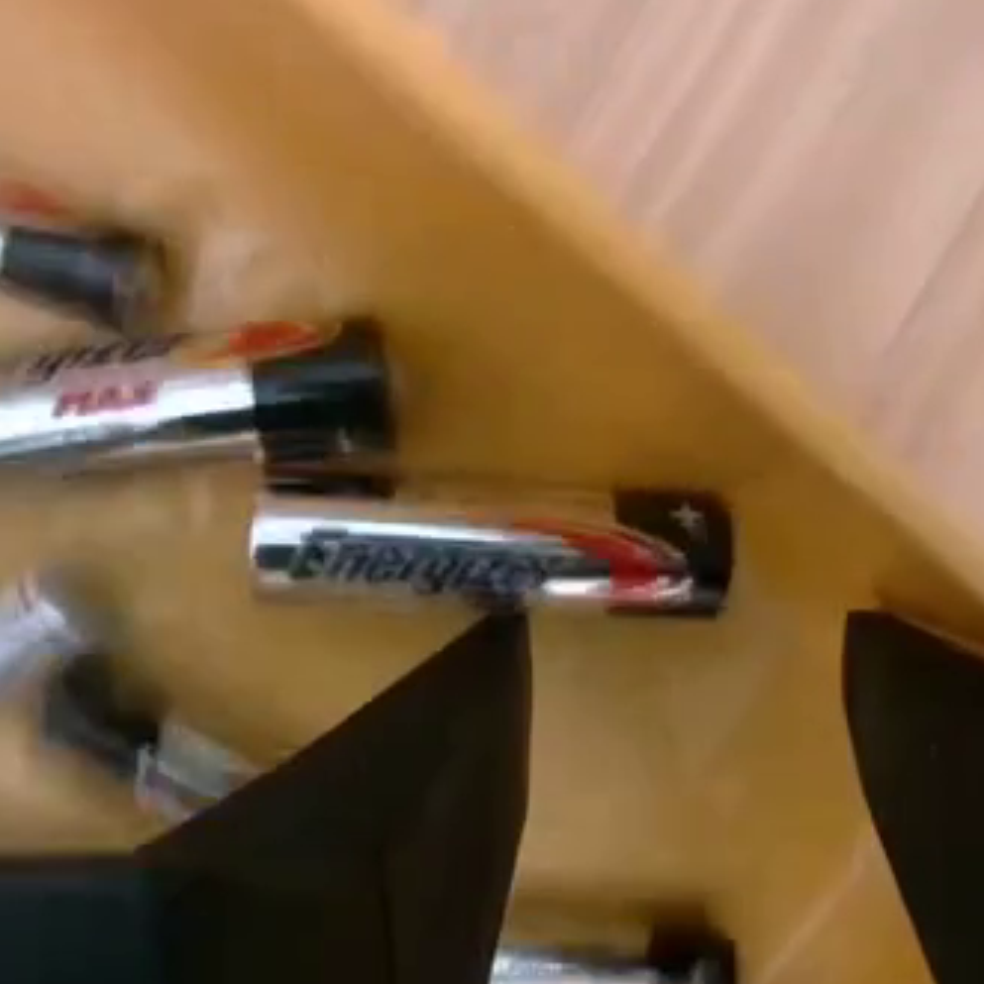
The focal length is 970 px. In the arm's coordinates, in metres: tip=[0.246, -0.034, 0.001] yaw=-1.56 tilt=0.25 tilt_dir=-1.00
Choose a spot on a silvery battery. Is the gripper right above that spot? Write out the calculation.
Silvery battery: pixel (269, 390)
Going straight down, the gripper lands at: (686, 628)
Offset right in the picture ≈ -0.046 m
Offset up in the picture ≈ 0.030 m
Picture right, in the arm's axes = (cos(yaw), sin(yaw)) = (cos(-1.56), sin(-1.56)) = (0.011, -1.000)
Picture up, in the arm's axes = (-sin(yaw), cos(yaw)) = (1.000, 0.011)
Move = offset right × picture right + offset up × picture up = -0.046 × (0.011, -1.000) + 0.030 × (1.000, 0.011) = (0.029, 0.046) m
New position = tip + move = (0.246, -0.034) + (0.029, 0.046) = (0.275, 0.012) m
Distance to move = √(0.029² + 0.046²) = 0.054 m
Lined up (within 0.02 m)? 0.054 ≥ 0.02, so no
